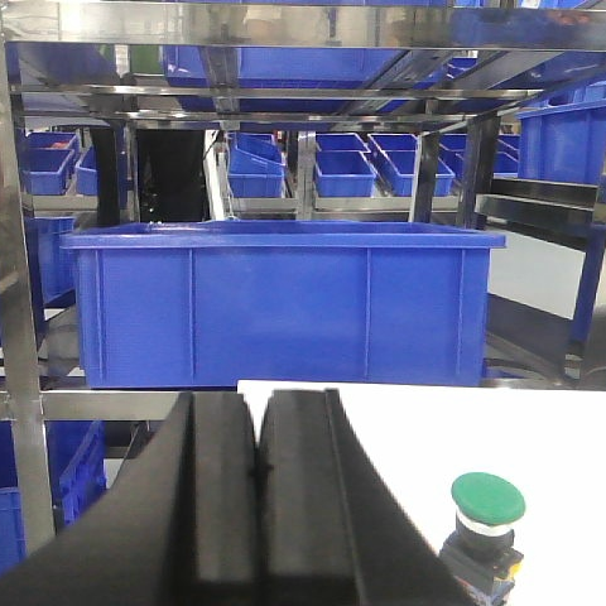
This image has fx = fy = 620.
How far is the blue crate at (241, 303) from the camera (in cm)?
66.4
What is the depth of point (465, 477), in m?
0.34
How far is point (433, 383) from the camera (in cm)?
68.2
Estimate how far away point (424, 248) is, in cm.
65.7
